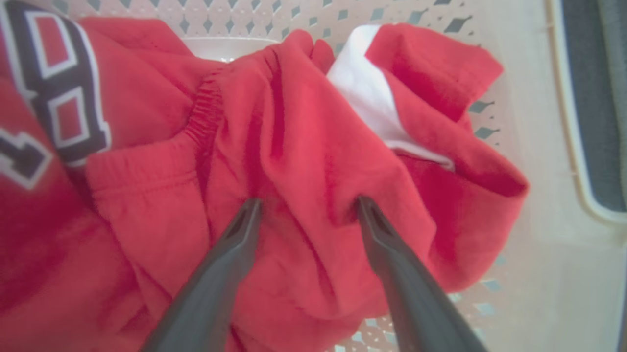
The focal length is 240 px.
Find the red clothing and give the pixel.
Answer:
[294,122]

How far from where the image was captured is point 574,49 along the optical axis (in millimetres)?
173

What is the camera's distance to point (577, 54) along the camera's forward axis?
173 millimetres
